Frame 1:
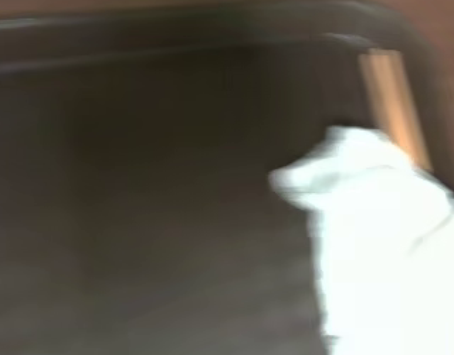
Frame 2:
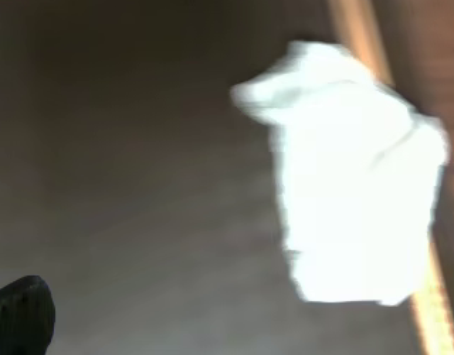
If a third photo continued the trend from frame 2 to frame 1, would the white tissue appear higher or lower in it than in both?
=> lower
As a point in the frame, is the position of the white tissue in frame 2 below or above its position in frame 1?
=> above
